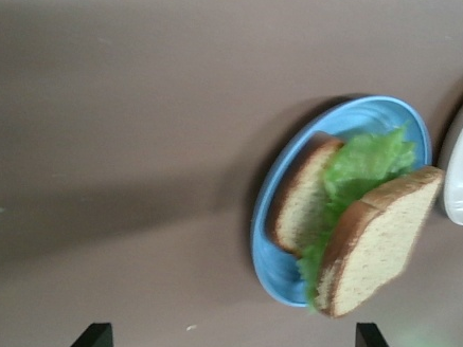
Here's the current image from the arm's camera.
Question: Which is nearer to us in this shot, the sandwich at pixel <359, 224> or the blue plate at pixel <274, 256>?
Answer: the sandwich

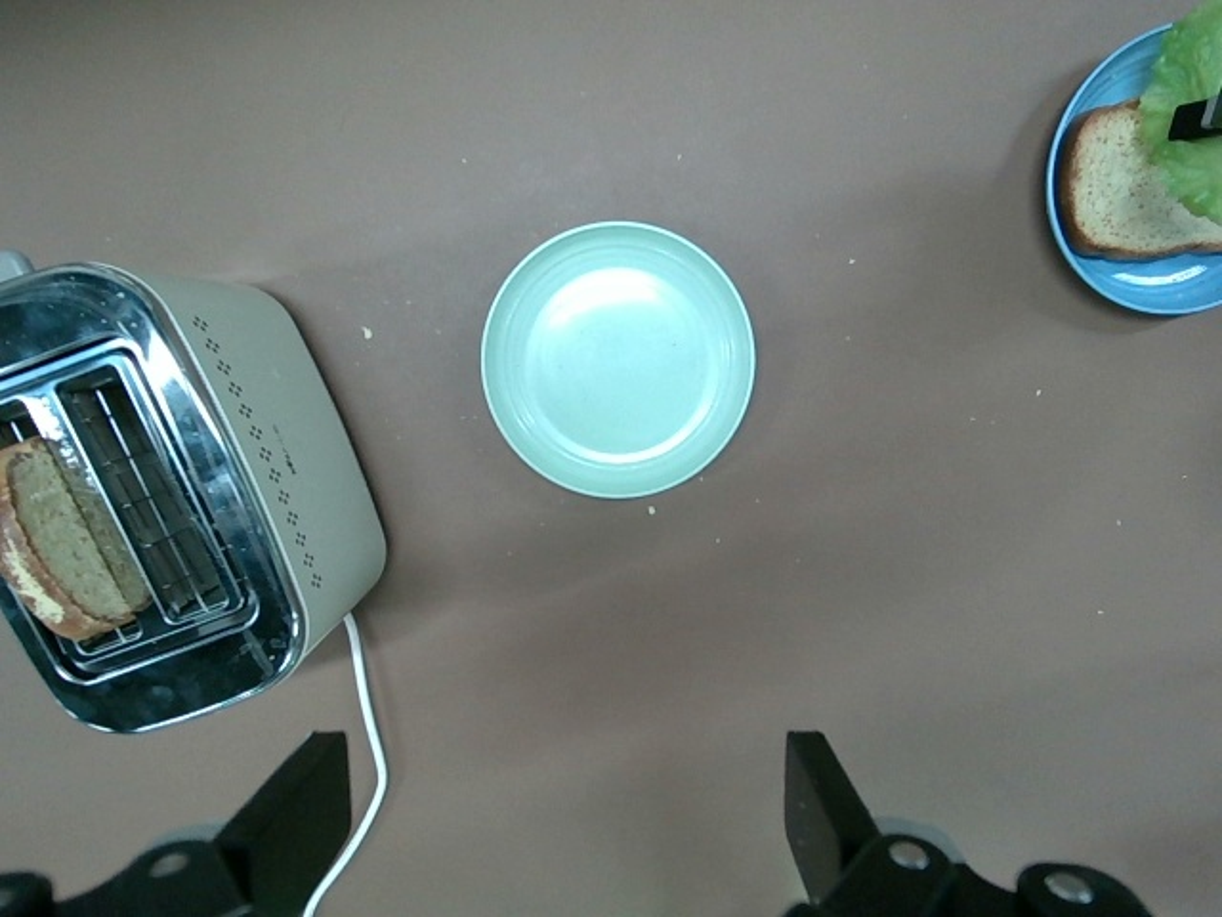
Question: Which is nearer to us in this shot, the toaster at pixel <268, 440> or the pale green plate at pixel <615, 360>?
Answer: the toaster

